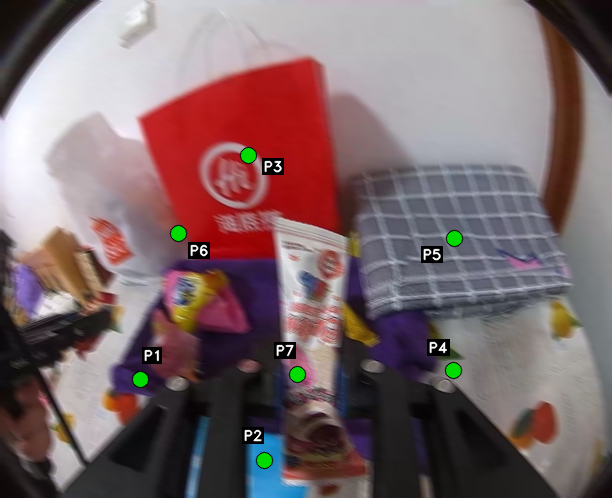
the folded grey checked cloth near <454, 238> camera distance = 25.8 centimetres
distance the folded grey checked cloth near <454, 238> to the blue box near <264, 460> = 30.4 centimetres
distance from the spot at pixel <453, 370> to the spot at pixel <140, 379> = 33.7 centimetres
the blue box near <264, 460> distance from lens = 11.4 centimetres
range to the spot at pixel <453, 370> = 19.0 centimetres
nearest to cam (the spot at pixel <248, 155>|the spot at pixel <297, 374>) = the spot at pixel <297, 374>
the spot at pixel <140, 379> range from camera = 18.6 centimetres
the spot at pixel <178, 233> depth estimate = 34.1 centimetres
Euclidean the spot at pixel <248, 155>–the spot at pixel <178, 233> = 19.9 centimetres
